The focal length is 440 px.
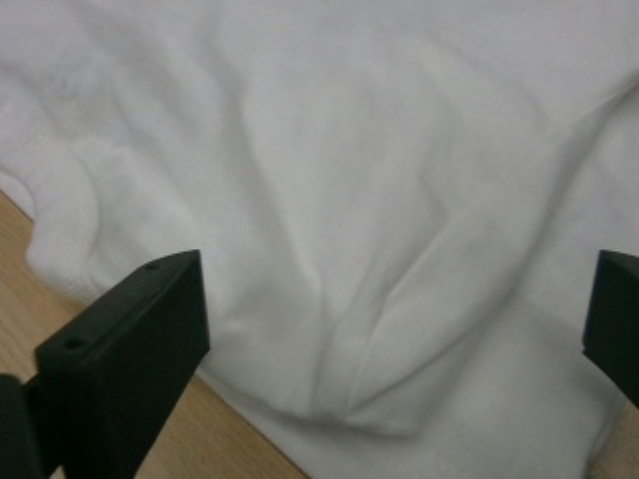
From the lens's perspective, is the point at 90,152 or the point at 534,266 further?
the point at 90,152

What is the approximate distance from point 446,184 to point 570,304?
0.049m

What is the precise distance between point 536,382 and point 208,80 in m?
0.145

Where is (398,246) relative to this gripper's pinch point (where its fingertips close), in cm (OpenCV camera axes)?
(0.3, -0.4, 1.0)

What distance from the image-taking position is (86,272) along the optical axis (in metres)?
0.131

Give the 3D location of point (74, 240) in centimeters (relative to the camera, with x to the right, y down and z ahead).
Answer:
(-7.2, 0.0, 13.6)

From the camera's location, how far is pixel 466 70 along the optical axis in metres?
0.156

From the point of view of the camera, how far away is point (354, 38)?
17.1 cm

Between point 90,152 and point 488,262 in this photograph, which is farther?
point 90,152

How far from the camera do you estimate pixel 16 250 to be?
0.142 meters

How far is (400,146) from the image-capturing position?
14.1 cm

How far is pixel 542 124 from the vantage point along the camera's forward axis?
0.460 ft

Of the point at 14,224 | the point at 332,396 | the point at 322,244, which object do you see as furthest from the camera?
the point at 14,224

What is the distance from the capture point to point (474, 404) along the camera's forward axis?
10.3cm

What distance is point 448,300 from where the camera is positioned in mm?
111

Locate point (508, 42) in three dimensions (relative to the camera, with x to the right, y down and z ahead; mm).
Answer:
(73, -76, 160)

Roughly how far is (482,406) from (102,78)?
0.163 m

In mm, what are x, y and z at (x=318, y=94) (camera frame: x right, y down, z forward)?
(0, -52, 157)

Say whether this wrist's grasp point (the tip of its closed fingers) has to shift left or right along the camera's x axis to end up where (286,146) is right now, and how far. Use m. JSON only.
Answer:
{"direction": "left", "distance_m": 0.030}

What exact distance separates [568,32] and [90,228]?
18.3cm

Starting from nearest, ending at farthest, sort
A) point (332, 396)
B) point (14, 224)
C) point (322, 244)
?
point (332, 396), point (322, 244), point (14, 224)

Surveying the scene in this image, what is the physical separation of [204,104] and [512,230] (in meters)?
0.111

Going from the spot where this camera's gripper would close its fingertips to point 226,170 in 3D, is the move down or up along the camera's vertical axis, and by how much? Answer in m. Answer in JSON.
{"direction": "up", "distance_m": 0.028}

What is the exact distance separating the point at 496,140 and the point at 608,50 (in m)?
0.064

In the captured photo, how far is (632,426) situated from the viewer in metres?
0.097

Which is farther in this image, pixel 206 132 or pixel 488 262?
pixel 206 132

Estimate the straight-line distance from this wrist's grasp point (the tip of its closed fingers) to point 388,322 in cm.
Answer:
1.5
